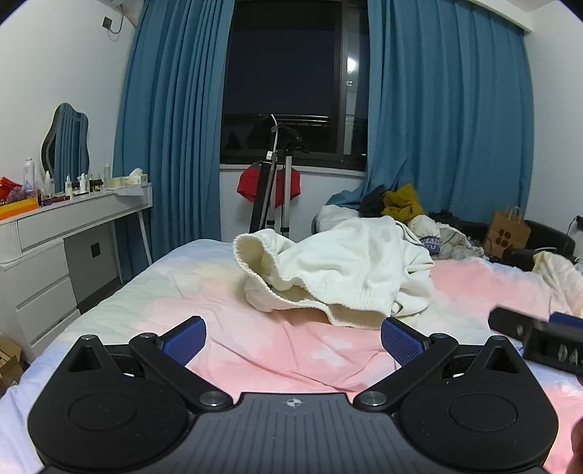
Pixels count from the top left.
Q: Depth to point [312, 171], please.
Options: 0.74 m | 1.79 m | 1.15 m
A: 1.79 m
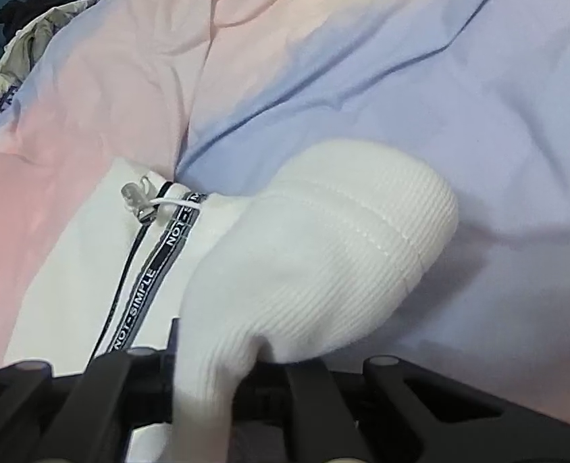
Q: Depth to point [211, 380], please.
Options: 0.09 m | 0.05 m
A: 0.09 m
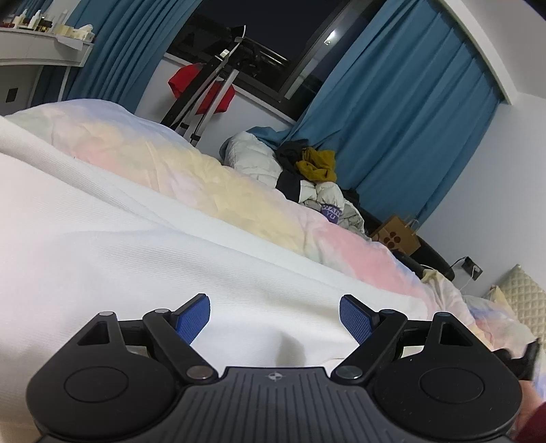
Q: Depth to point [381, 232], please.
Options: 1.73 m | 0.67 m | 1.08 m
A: 1.73 m
